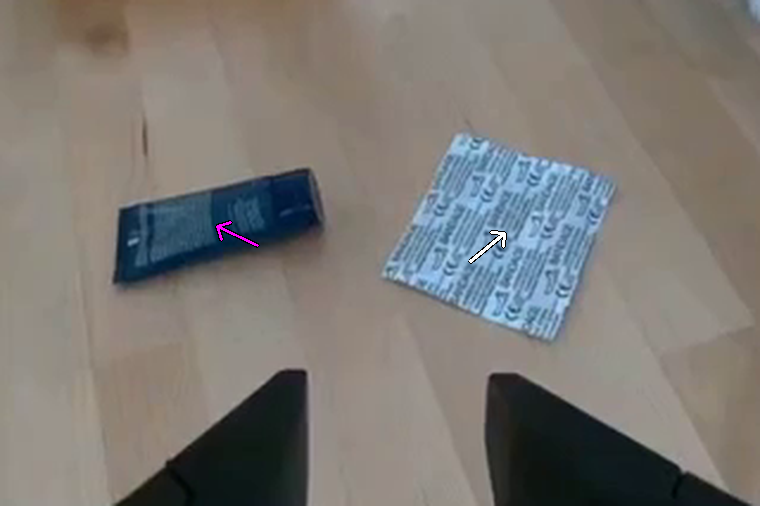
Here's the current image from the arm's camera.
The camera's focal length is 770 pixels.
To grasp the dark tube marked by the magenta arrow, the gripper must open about 0.034 metres.
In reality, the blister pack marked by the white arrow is 0.080 metres wide.
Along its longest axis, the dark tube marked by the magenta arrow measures 0.102 metres.
